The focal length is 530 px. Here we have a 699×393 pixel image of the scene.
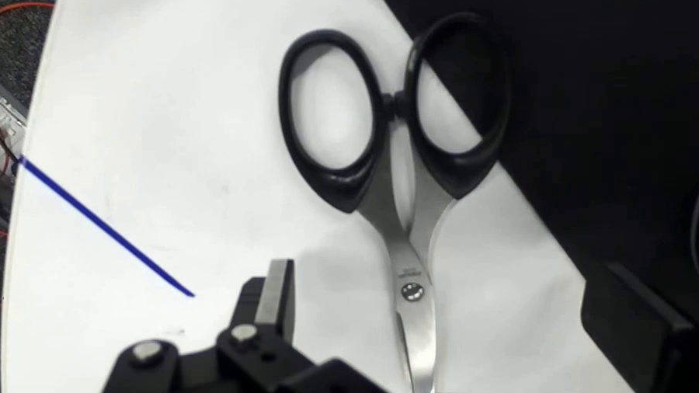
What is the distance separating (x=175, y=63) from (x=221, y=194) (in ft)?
0.129

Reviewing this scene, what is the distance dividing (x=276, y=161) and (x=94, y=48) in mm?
56

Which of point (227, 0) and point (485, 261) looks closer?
point (227, 0)

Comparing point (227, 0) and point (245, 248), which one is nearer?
point (227, 0)

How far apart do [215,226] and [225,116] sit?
0.035 m

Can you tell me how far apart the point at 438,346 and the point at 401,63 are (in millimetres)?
99

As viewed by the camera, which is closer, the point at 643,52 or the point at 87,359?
the point at 643,52

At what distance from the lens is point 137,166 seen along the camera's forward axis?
0.152 metres

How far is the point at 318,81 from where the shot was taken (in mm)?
143

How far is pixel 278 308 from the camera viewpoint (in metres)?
0.126

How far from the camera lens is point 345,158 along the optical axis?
15.3cm

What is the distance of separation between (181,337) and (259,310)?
0.068 meters

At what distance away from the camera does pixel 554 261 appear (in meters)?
0.170

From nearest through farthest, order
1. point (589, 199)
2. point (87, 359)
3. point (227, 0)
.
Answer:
1. point (227, 0)
2. point (589, 199)
3. point (87, 359)

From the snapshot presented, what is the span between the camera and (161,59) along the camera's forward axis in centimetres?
13.9

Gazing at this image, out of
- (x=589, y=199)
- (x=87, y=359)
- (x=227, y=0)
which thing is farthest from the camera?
(x=87, y=359)

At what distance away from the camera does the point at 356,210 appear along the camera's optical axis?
15.8cm

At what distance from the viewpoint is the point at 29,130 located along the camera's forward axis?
14.7 centimetres

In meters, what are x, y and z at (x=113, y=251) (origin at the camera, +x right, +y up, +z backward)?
(-0.074, -0.017, -0.164)

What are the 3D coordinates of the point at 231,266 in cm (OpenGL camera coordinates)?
(-3.8, -2.2, -16.8)

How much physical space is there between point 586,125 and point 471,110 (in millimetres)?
33

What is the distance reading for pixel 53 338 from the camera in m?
0.178

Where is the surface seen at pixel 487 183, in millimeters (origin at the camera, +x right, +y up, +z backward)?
(40, 4, -157)
